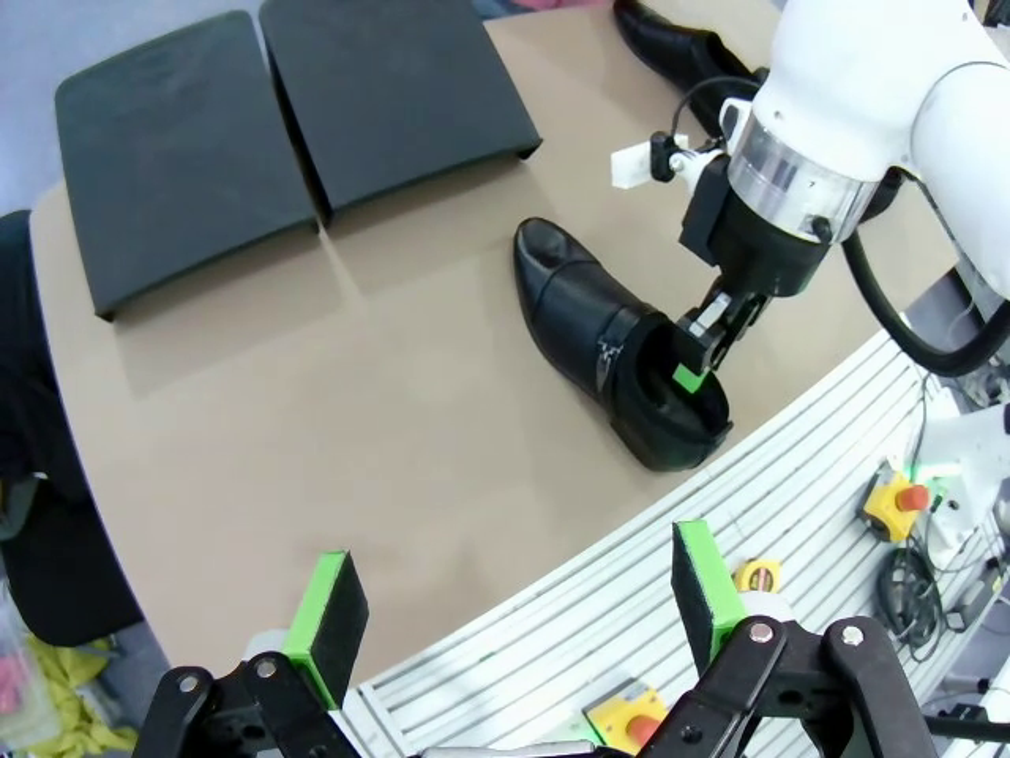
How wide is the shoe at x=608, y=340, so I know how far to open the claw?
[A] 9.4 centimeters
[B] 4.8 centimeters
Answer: A
